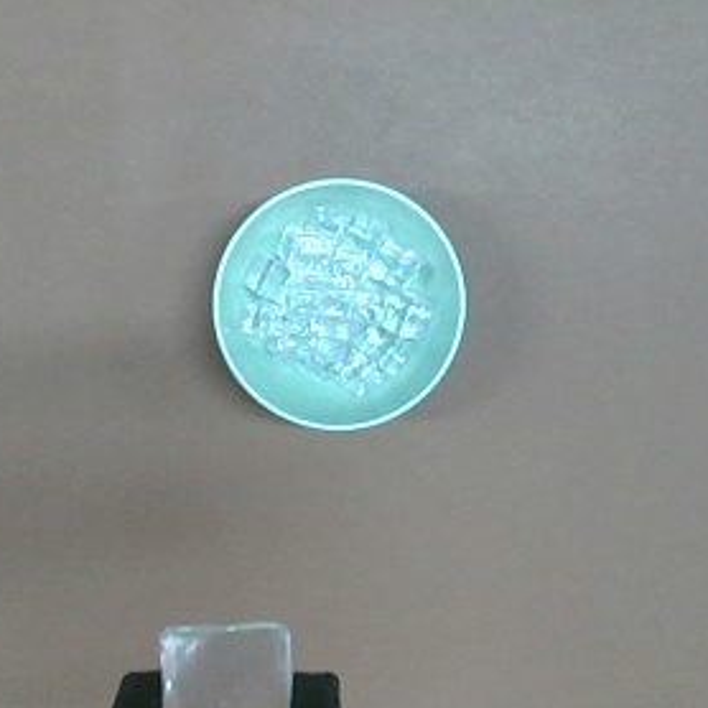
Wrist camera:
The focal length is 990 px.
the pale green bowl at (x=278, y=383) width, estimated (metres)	0.136
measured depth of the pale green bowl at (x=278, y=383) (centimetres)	55.7
